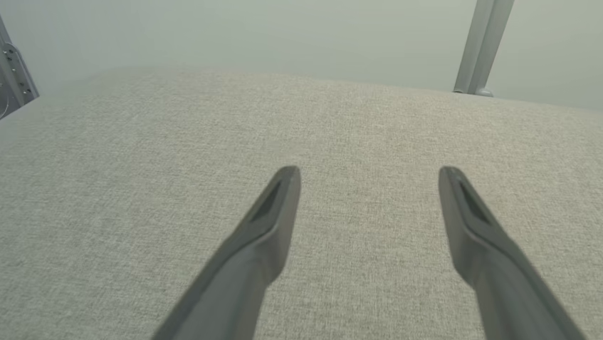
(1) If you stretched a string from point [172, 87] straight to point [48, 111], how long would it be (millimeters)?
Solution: About 108 mm
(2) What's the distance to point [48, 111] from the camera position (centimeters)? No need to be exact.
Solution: About 35 cm
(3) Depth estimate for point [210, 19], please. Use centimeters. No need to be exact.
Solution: About 69 cm
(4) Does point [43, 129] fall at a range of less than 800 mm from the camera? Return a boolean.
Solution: True
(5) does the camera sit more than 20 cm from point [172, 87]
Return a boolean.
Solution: True
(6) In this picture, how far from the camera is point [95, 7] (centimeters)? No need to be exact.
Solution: About 72 cm
